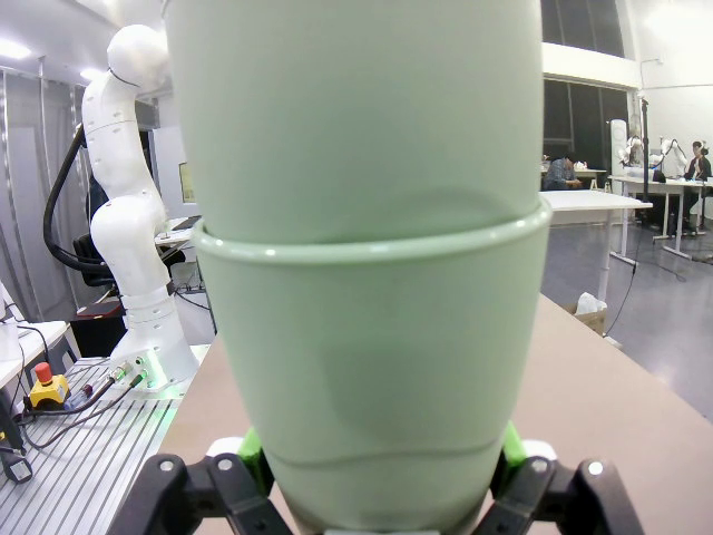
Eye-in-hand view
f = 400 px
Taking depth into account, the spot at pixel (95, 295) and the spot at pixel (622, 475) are 5.12 m apart.
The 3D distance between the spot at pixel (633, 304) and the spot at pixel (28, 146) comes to 5.49 m.
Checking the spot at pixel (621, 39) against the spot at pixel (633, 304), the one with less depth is the spot at pixel (633, 304).
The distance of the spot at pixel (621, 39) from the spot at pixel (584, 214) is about 5.69 m.
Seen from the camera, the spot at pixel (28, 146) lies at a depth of 2.77 m.
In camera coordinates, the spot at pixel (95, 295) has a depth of 4.11 m.
